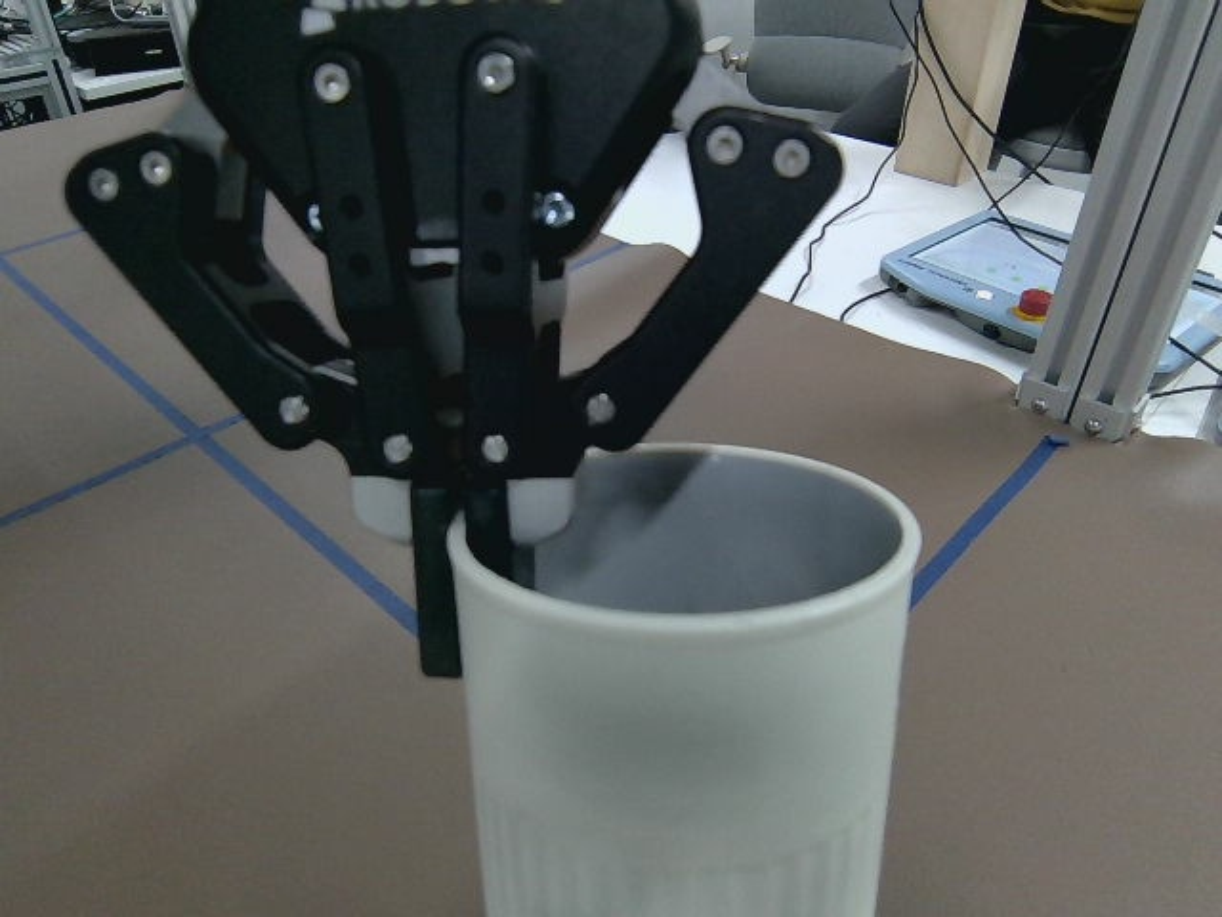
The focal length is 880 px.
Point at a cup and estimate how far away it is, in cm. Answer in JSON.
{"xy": [688, 725], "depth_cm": 14.6}
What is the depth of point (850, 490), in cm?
18.9
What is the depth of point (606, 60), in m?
0.138
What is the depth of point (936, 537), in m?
0.475
